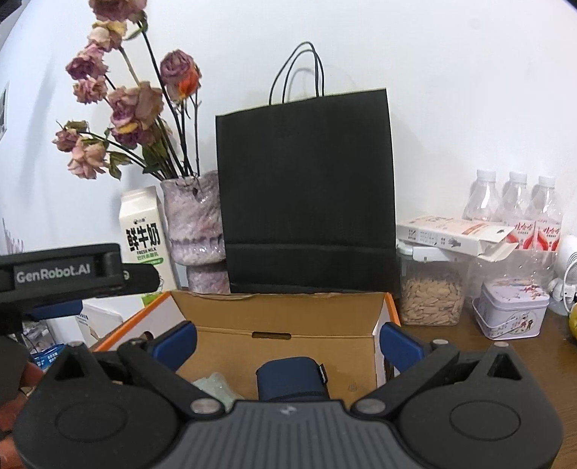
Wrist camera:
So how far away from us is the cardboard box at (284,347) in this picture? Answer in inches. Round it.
14
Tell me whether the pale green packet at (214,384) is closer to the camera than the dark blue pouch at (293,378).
yes
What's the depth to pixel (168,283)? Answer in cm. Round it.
46
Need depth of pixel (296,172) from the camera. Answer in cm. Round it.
36
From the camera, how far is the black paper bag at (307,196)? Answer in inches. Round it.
14
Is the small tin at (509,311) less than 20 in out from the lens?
yes
